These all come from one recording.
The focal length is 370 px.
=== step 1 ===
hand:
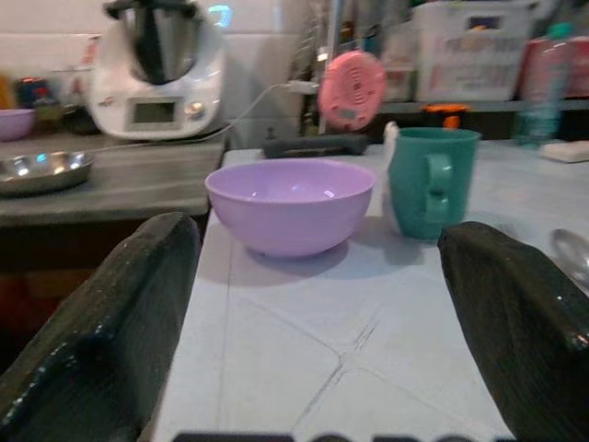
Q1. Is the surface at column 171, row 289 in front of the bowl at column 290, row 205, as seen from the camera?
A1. Yep.

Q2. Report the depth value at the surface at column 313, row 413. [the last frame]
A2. 18.0 cm.

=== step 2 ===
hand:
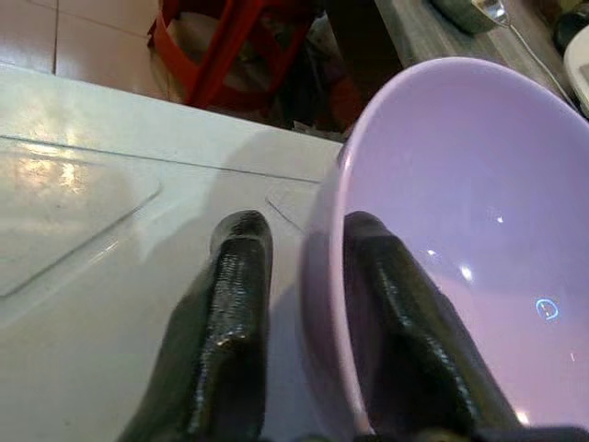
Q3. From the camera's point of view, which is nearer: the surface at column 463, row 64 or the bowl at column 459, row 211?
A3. The surface at column 463, row 64.

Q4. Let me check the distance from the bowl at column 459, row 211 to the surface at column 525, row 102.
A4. 4.5 cm.

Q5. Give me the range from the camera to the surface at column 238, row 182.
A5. 14.1 cm.

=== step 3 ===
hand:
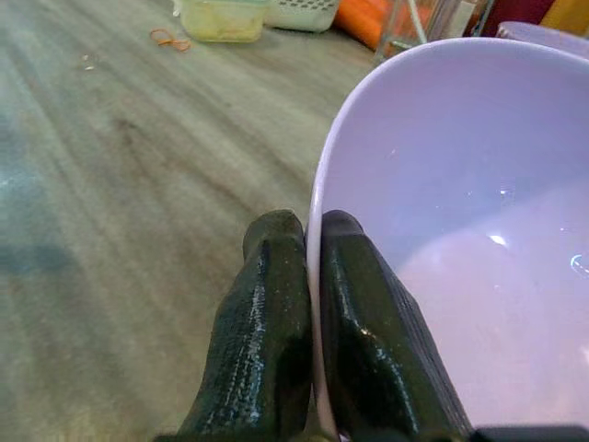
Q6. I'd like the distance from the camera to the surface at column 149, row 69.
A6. 30.5 cm.

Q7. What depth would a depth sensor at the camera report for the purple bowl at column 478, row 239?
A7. 14.0 cm.

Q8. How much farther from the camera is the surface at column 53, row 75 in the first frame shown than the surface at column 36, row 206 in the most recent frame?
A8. 85.3 cm.

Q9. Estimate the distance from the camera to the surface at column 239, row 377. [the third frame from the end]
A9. 20.3 cm.

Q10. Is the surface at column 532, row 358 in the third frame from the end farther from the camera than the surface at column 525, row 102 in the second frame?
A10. Nope.

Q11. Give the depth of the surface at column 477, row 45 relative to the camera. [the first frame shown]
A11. 79.6 cm.

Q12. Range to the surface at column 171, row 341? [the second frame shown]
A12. 6.5 cm.

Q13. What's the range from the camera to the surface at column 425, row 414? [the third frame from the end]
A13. 17.8 cm.

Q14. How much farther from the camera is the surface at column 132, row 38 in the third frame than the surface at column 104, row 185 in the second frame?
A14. 23.6 cm.

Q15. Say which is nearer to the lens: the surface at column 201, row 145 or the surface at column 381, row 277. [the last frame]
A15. The surface at column 381, row 277.

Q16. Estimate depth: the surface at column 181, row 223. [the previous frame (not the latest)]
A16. 12.1 cm.

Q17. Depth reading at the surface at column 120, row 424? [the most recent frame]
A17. 11.2 cm.

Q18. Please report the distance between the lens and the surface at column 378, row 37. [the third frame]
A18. 43.9 cm.

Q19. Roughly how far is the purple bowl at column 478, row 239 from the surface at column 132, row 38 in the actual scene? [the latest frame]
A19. 34.9 cm.

